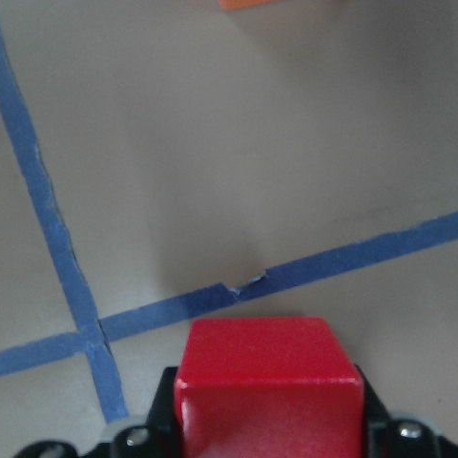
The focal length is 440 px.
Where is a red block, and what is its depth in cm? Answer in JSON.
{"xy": [268, 386], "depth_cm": 11.5}
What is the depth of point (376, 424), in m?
0.112
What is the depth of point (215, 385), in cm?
11.6
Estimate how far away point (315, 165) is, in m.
0.160
